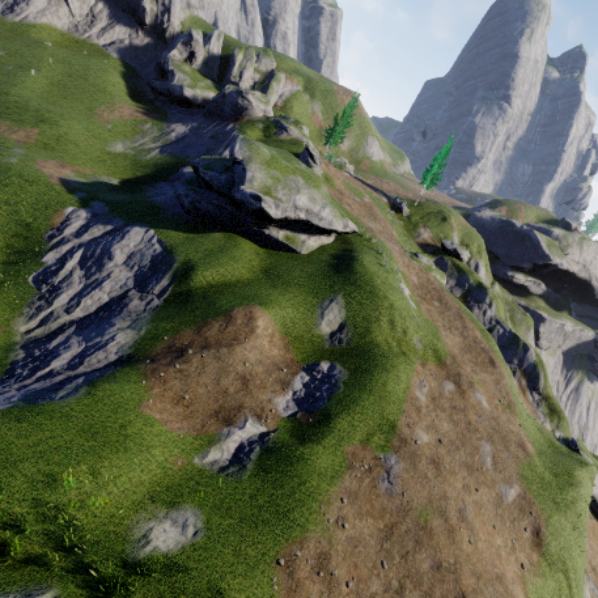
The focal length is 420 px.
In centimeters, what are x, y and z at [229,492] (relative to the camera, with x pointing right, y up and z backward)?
(-301, -857, -1824)

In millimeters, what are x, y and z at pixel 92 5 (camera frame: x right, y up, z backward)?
(-29556, 42143, -65181)

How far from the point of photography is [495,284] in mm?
60298

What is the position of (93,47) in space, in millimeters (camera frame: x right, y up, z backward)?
(-28696, 35259, -63320)

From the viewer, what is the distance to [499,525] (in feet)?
69.5

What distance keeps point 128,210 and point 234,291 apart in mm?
14033

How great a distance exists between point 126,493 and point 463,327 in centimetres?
3066

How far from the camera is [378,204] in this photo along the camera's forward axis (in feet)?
184

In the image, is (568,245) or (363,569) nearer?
(363,569)

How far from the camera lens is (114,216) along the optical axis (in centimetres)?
3691

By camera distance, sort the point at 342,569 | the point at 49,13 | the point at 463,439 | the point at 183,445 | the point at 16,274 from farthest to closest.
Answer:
the point at 49,13, the point at 16,274, the point at 463,439, the point at 183,445, the point at 342,569

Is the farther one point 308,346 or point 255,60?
point 255,60

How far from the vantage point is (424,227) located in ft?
190

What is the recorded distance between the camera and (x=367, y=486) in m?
19.9

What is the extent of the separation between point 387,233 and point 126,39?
1973 inches

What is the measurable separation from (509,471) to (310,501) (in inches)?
545

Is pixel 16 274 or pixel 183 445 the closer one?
pixel 183 445

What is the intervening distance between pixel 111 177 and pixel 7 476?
37.2 meters

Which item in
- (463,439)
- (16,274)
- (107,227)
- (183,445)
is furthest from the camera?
(107,227)

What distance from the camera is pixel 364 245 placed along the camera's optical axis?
39574 mm

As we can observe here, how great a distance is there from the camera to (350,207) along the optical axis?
47.5 metres

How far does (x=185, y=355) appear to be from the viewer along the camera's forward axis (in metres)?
25.3

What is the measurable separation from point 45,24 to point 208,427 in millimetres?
66135
